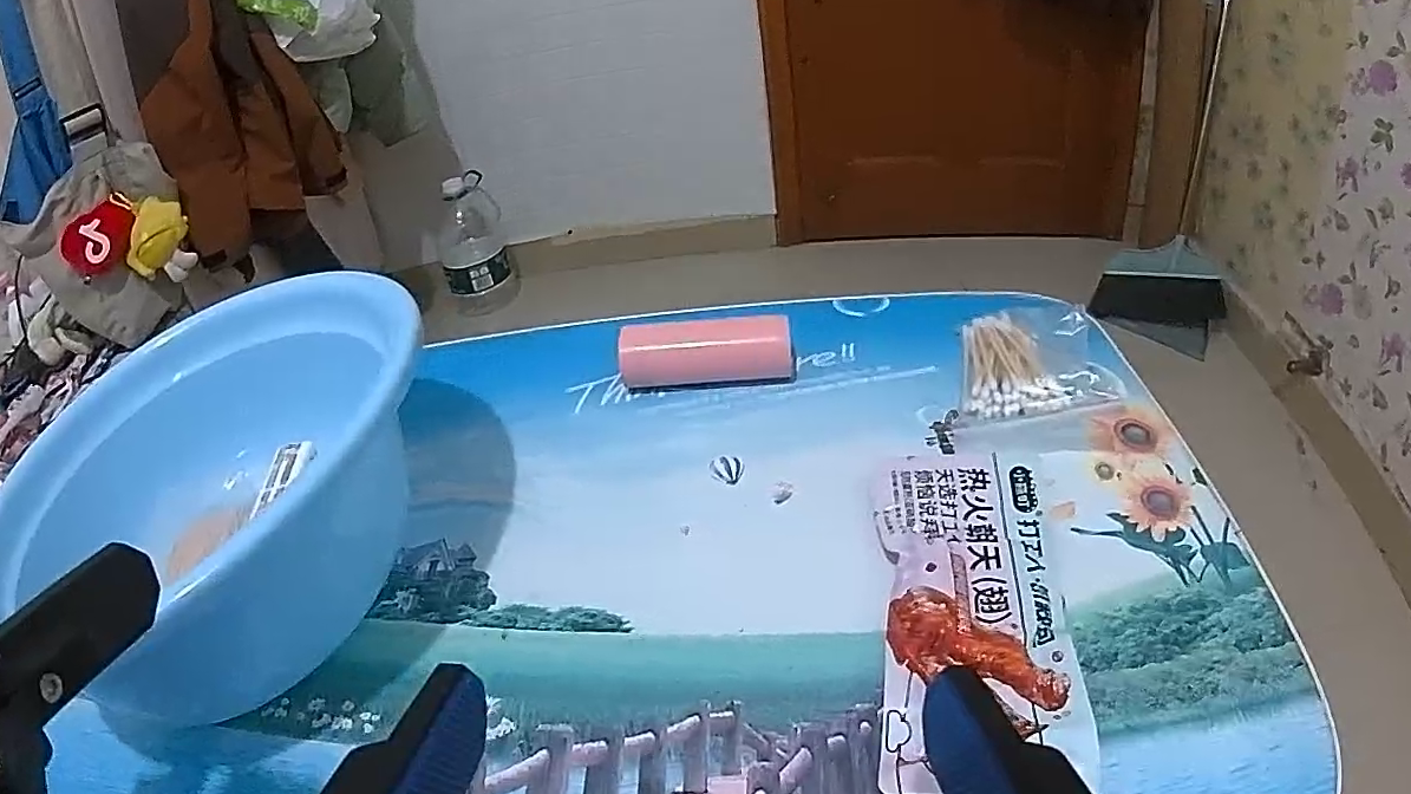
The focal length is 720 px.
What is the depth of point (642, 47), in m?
1.352
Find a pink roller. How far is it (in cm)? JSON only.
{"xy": [750, 347], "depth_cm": 35.6}
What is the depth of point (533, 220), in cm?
164.4
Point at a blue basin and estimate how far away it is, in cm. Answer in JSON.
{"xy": [172, 438], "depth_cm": 32.8}
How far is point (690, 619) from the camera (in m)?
0.264
